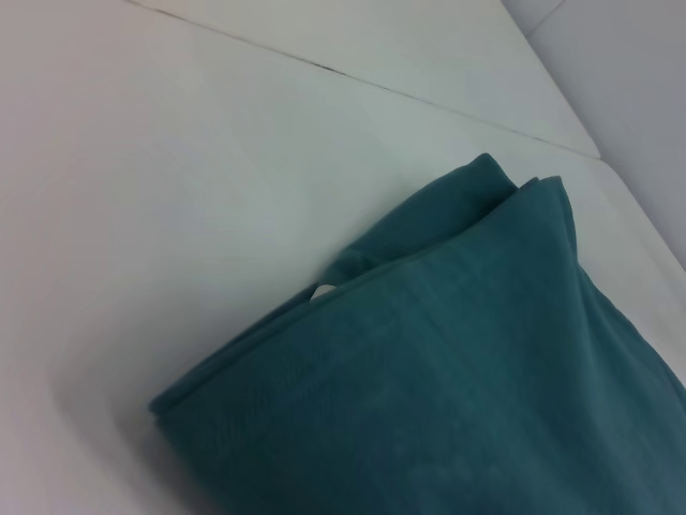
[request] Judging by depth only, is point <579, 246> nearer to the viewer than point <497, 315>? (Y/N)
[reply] N.
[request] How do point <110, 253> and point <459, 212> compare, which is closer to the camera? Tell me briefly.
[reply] Comparing how far point <110, 253> and point <459, 212> are from the camera, the nearer is point <110, 253>.
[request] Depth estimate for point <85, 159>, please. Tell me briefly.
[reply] From the lens, point <85, 159> is about 0.230 m away.
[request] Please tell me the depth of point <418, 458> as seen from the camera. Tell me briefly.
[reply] From the lens, point <418, 458> is about 0.195 m away.
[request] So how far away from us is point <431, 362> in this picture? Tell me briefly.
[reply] Point <431, 362> is at a depth of 0.217 m.
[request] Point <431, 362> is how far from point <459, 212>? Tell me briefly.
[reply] The distance separating point <459, 212> and point <431, 362> is roughly 0.120 m.
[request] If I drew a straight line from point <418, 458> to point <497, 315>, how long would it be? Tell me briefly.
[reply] The distance separating point <418, 458> and point <497, 315> is roughly 0.081 m.
